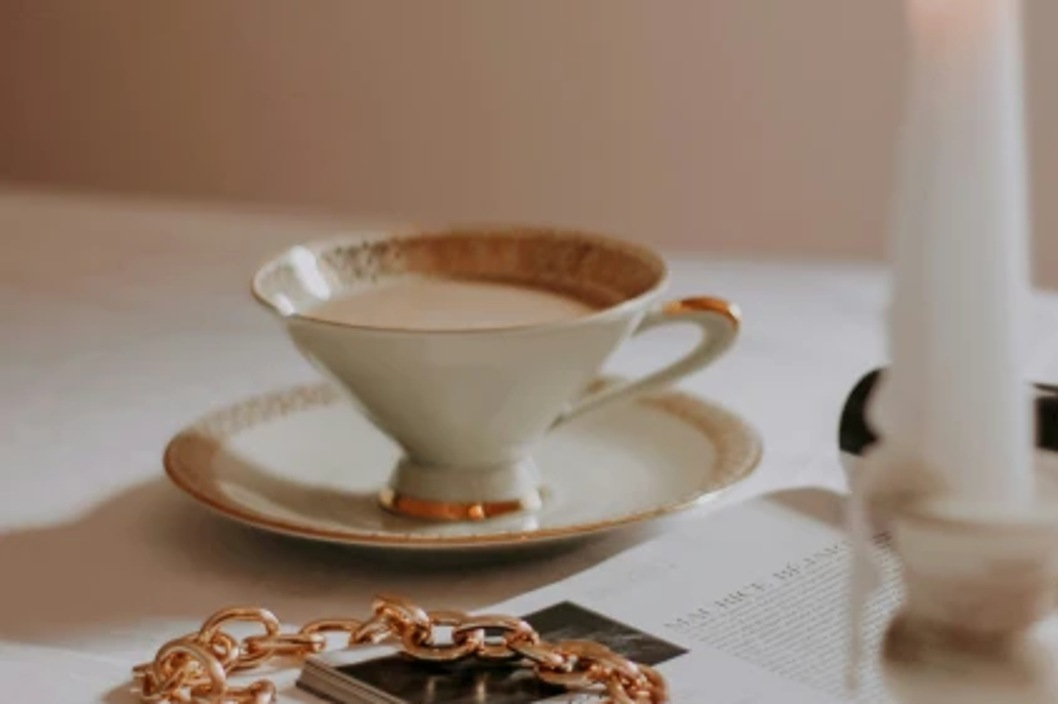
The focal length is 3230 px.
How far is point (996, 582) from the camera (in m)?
0.640
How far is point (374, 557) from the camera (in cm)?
88.4
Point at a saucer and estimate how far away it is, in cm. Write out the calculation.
Position in the image: (354, 459)
Edges: (169, 474), (755, 464)
Size in the image = sqrt((755 - 169)^2 + (474 - 464)^2) = 586 px
Actual size: about 17.3 cm
Depth = focal length * actual size / size in the image = 3230 * 17.3 / 586 = 95.4 cm
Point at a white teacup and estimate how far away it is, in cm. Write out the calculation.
Position in the image: (480, 344)
Edges: (299, 344), (730, 344)
Size in the image = 730 - 299 = 431 px
Actual size: about 12.3 cm
Depth = focal length * actual size / size in the image = 3230 * 12.3 / 431 = 92.2 cm
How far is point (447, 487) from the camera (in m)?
0.917
